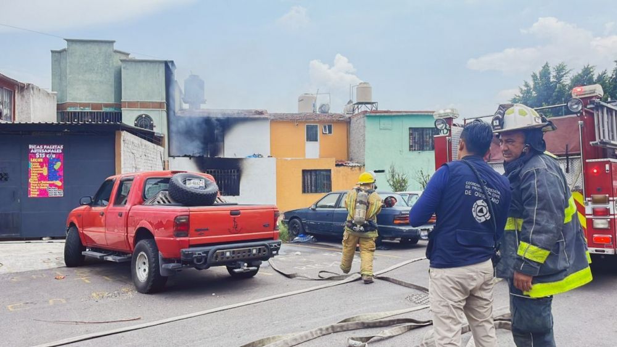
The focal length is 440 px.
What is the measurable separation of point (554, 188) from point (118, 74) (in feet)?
79.8

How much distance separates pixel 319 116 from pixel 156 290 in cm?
2082

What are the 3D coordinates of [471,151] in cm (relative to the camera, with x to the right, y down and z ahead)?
(116, -15, 312)

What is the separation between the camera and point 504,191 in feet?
9.82

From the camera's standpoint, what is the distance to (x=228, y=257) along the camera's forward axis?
607cm

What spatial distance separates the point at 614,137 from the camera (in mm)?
6219

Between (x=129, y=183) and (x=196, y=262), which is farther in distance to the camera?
(x=129, y=183)

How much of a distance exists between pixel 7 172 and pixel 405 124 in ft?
64.7

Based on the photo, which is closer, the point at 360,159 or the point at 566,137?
the point at 566,137

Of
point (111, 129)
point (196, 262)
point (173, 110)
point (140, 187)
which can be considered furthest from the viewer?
point (173, 110)

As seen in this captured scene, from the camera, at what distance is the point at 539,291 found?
2840mm

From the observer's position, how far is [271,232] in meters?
6.79

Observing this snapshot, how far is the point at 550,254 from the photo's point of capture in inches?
113

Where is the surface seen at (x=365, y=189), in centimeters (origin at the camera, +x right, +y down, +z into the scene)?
(93, 26, 710)

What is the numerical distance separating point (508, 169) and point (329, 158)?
20629 mm

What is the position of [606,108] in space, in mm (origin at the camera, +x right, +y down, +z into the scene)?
(4097, -892, 6023)

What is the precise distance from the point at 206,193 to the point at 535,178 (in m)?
4.73

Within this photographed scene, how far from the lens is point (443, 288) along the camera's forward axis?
2.92m

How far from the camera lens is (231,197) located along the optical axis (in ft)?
74.1

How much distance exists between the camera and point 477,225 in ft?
9.57

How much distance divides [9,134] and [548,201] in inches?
537

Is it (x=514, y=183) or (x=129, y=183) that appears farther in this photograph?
(x=129, y=183)

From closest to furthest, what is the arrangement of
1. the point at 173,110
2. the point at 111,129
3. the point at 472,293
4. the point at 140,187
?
the point at 472,293 < the point at 140,187 < the point at 111,129 < the point at 173,110
